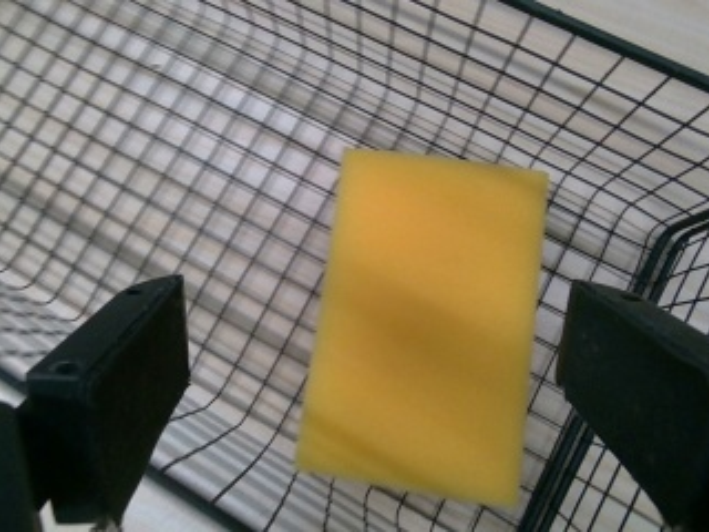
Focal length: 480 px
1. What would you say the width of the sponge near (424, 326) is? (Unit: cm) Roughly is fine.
7 cm
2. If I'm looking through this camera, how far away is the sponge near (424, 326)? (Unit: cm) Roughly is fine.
15 cm
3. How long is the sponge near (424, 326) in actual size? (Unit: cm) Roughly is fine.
10 cm
